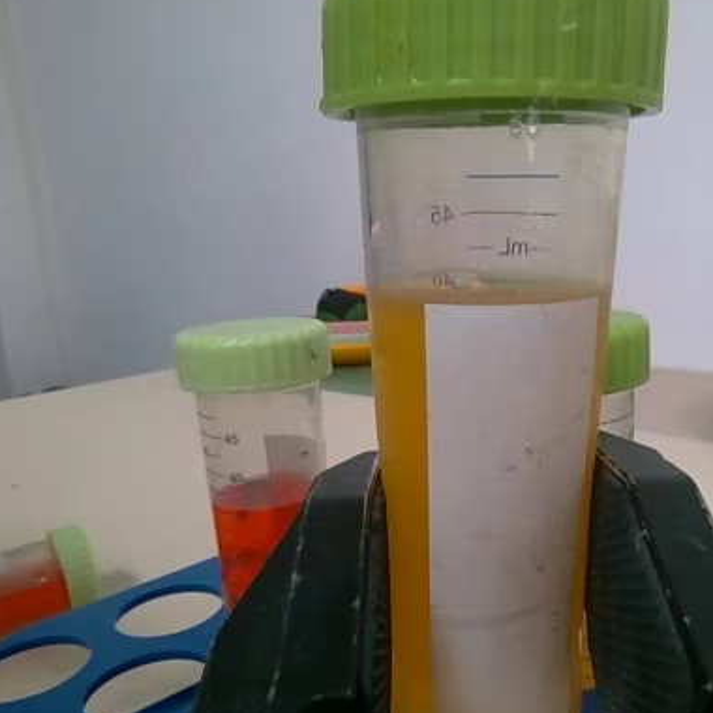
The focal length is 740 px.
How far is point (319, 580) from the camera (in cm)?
6.8
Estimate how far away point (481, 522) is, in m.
0.079
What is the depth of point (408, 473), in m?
0.081
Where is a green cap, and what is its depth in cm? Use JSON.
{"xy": [569, 40], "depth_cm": 6.5}
